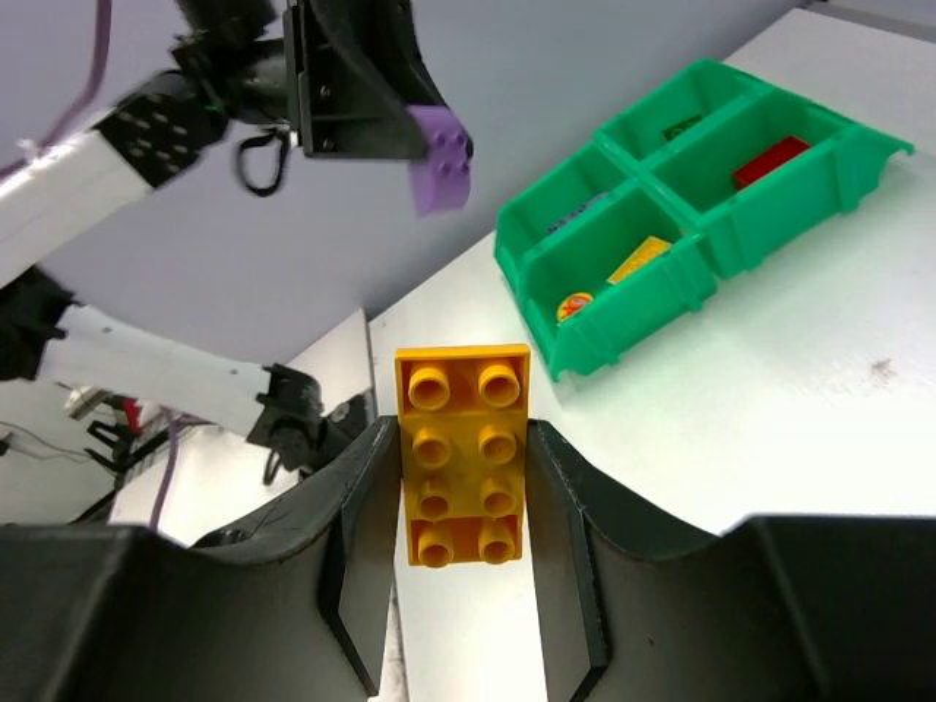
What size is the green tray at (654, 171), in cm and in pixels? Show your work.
Real span: about 33.1 cm
Edges: (517, 301), (820, 106)
Span in pixels = sqrt((820 - 517)^2 + (301 - 106)^2) = 360 px
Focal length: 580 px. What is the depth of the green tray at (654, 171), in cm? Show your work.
Depth = focal length * real span / span in pixels = 580 * 33.1 / 360 = 53.3 cm
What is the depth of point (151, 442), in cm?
108.9
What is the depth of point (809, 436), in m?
0.403
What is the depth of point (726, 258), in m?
0.497
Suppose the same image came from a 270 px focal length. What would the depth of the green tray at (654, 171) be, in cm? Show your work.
Depth = focal length * real span / span in pixels = 270 * 33.1 / 360 = 24.8 cm
